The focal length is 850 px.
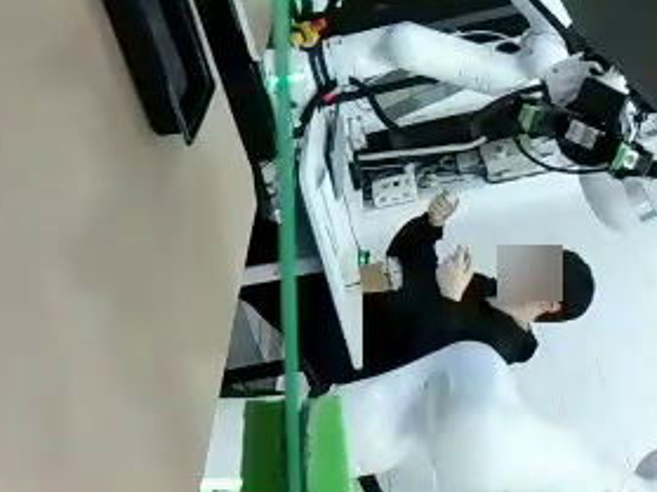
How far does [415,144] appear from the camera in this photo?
5389mm

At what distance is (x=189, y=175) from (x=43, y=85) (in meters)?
0.263

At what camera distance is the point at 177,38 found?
0.750m

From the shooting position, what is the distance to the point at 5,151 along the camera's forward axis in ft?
1.427

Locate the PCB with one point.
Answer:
(286, 326)

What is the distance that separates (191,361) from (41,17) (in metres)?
0.294

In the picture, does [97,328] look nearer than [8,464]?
No

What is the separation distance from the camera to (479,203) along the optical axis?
5078 mm

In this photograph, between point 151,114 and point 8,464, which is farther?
point 151,114

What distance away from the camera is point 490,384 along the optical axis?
92.0 cm

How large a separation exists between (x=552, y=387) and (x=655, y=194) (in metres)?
3.086

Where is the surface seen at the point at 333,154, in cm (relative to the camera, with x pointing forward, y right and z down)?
(246.4, 1.4, -26.5)

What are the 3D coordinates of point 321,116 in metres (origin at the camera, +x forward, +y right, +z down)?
(2.373, -0.019, -0.362)

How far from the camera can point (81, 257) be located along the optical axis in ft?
1.658

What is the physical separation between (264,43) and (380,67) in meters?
0.268

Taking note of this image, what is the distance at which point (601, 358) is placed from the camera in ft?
12.752

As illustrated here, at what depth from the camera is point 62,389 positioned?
44.9cm
